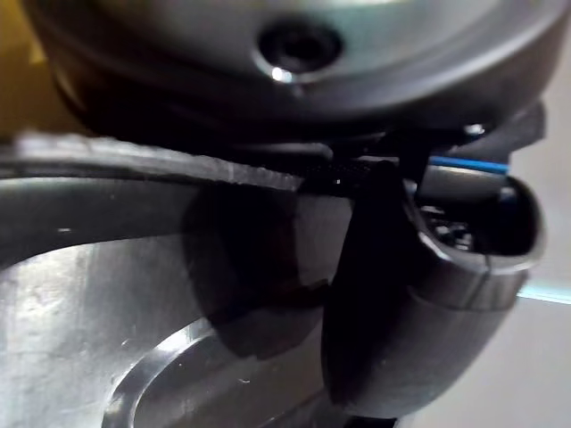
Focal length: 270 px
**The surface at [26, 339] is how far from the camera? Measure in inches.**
approx. 2.1 inches

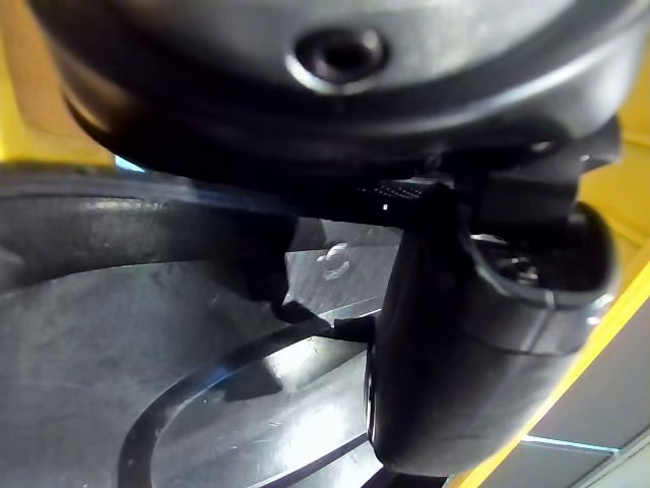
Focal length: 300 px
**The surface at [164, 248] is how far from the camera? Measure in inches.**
approx. 2.7 inches

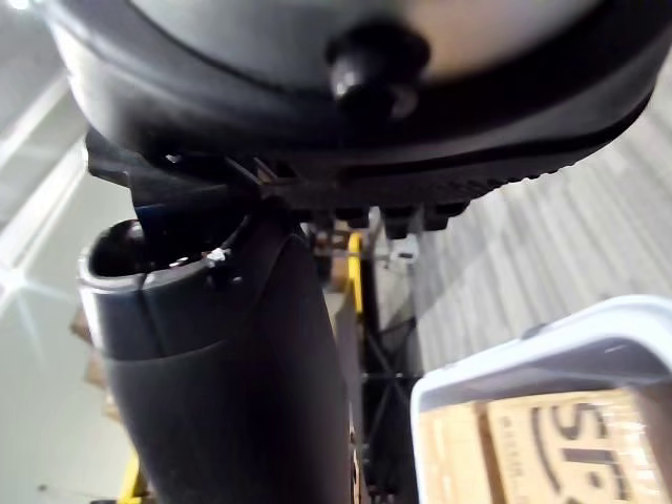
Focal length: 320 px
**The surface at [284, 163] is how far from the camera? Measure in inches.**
approx. 2.6 inches

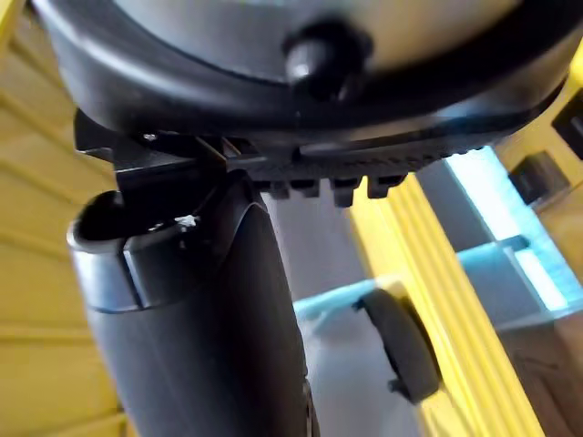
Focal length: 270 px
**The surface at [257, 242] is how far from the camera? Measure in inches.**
approx. 2.7 inches

